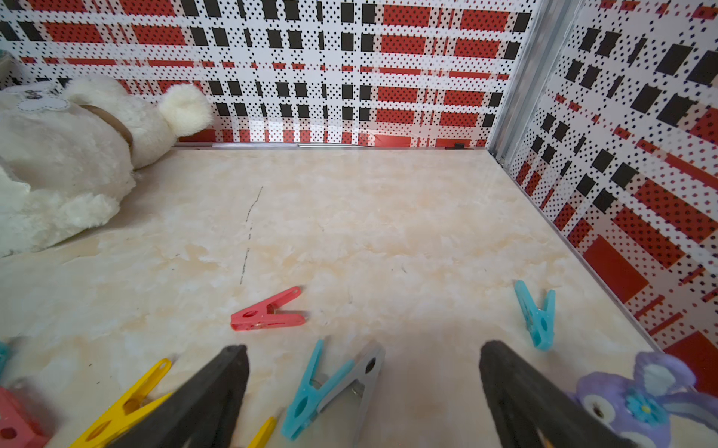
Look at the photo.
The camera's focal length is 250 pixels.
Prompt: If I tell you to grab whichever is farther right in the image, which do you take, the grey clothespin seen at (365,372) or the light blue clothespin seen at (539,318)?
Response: The light blue clothespin

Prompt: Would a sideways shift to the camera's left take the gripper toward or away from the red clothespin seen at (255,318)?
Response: Toward

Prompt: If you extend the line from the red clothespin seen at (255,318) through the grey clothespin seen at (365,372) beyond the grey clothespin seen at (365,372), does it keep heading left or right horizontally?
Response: Right

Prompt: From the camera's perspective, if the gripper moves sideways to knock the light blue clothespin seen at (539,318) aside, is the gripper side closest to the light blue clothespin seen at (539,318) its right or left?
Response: Right

